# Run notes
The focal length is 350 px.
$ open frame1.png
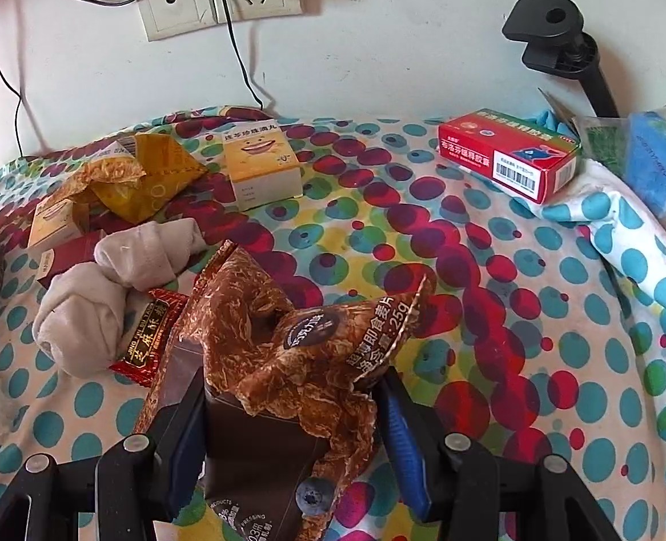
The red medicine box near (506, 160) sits 232 mm from the camera.
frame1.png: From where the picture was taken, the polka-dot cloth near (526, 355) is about 175 mm away.
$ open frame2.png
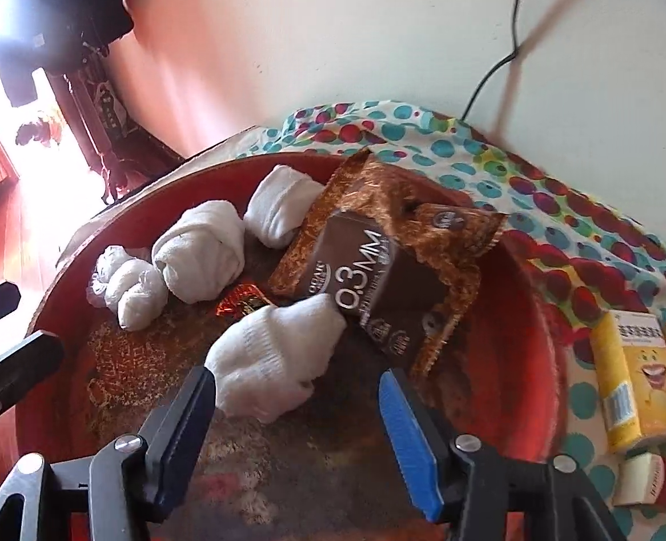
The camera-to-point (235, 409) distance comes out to 153 mm.
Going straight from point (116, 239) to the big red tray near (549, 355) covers 302 mm.
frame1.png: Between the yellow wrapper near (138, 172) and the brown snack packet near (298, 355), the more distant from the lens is the yellow wrapper.
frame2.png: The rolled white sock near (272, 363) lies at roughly 156 mm from the camera.
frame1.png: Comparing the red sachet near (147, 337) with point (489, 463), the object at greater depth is the red sachet near (147, 337).
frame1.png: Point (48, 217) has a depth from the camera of 228 mm.
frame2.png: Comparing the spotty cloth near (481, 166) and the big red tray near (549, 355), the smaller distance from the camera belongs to the big red tray.
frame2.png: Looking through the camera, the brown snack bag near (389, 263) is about 177 mm away.
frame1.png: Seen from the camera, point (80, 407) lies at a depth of 161 mm.
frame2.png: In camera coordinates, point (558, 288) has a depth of 217 mm.
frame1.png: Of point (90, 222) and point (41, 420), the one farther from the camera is point (90, 222).
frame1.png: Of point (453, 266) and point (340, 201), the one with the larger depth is point (340, 201).
